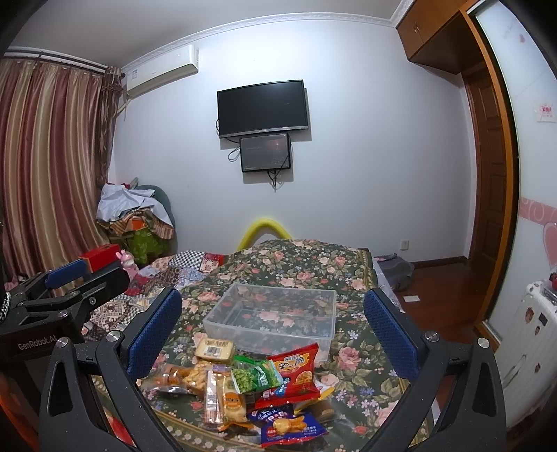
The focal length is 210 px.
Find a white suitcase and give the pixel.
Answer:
[533,334]

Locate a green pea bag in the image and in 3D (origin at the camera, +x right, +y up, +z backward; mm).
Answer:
(256, 377), at (-23, -212, -259)

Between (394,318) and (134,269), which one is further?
(134,269)

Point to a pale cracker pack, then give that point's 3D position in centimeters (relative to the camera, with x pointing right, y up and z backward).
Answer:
(214, 348), at (-11.3, -23.1, -36.7)

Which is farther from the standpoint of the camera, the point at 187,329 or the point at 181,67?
the point at 181,67

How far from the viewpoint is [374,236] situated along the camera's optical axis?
1752 millimetres

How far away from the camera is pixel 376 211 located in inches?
66.54

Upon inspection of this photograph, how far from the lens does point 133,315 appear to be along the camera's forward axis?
0.74 m

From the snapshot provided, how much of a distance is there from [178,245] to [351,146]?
1.83 meters

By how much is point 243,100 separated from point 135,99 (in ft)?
4.30

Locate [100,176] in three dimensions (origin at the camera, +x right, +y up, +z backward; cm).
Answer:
(-176.7, 56.6, -164.6)

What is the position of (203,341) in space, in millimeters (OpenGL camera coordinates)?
(-141, -228, -385)

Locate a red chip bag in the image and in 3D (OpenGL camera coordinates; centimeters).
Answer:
(296,369), at (3.6, -20.7, -27.4)

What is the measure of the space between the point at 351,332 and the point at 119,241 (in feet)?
6.10

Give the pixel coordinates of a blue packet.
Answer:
(291, 428)

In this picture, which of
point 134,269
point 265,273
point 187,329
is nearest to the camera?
point 187,329

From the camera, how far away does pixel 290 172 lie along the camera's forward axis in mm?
1698

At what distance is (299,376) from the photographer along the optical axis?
253 millimetres

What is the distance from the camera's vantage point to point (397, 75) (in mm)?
1299

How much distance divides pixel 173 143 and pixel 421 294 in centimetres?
252.8

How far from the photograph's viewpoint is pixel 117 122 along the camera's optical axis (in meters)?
1.74

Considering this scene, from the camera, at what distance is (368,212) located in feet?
5.58

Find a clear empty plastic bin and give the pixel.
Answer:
(275, 318)
